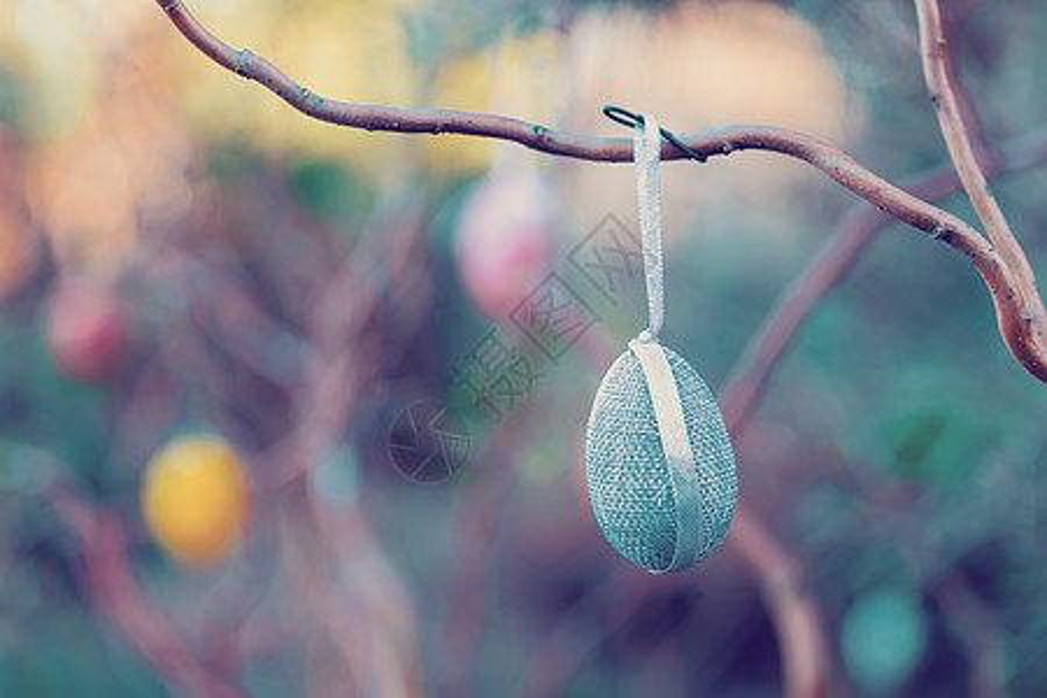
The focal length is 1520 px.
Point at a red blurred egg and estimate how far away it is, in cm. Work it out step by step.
Location: (506, 238)
Opposite edges: (492, 315), (520, 168)
Size in pixels = sqrt((520 - 492)**2 + (315 - 168)**2) = 150 px
Real size ~ 6.3 cm
Distance = focal length * real size / size in pixels = 1520 * 6.3 / 150 = 63.8 cm
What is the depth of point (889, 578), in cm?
75.6
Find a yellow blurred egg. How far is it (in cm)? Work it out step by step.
Location: (196, 501)
Opposite edges: (194, 438), (201, 566)
Size in pixels = sqrt((201 - 194)**2 + (566 - 438)**2) = 128 px
Real size ~ 6.2 cm
Distance = focal length * real size / size in pixels = 1520 * 6.2 / 128 = 73.6 cm
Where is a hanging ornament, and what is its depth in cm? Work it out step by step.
Location: (657, 426)
Opposite edges: (638, 119), (666, 571)
Size in pixels = sqrt((666 - 638)**2 + (571 - 119)**2) = 453 px
Real size ~ 10.5 cm
Distance = focal length * real size / size in pixels = 1520 * 10.5 / 453 = 35.2 cm
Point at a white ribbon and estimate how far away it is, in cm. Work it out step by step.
Location: (657, 357)
Opposite edges: (638, 124), (689, 566)
Size in pixels = sqrt((689 - 638)**2 + (566 - 124)**2) = 445 px
Real size ~ 10.1 cm
Distance = focal length * real size / size in pixels = 1520 * 10.1 / 445 = 34.5 cm
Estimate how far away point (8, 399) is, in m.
1.016
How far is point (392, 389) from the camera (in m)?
0.835
